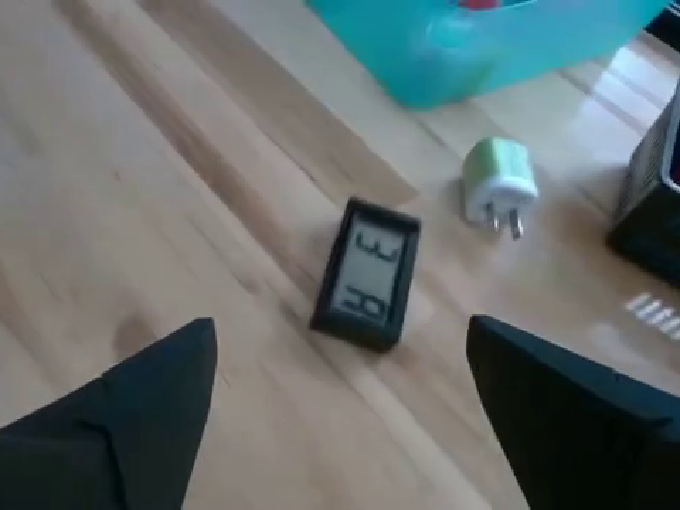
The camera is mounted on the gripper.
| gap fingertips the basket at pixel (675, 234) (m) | 0.195 |
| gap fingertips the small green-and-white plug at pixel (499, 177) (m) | 0.141 |
